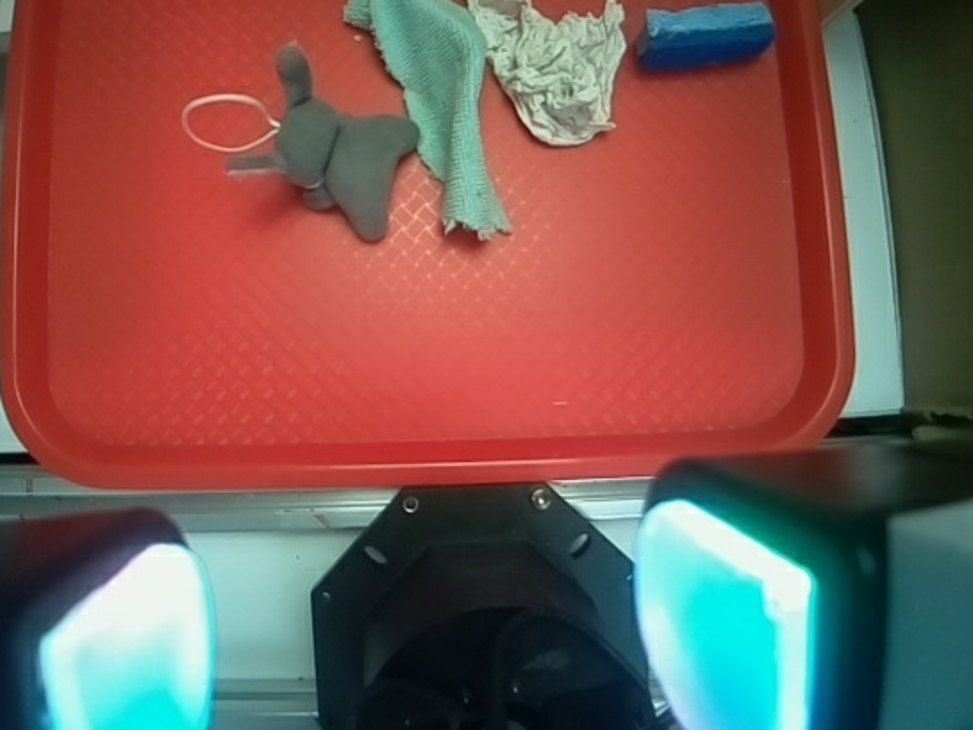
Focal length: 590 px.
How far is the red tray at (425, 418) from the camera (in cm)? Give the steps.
True size: about 40.3 cm
Edge pixels: (4, 195), (839, 195)
Size in pixels = 839 - 4 = 835 px
Distance = focal length * true size / size in pixels = 590 * 40.3 / 835 = 28.5 cm
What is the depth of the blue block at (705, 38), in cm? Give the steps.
True size: about 3.0 cm
Edge pixels: (703, 5), (708, 67)
Size in pixels = sqrt((708 - 703)^2 + (67 - 5)^2) = 62 px
Distance = focal length * true size / size in pixels = 590 * 3.0 / 62 = 28.5 cm
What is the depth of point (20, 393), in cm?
26.4
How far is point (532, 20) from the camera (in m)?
0.28
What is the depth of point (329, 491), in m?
0.28
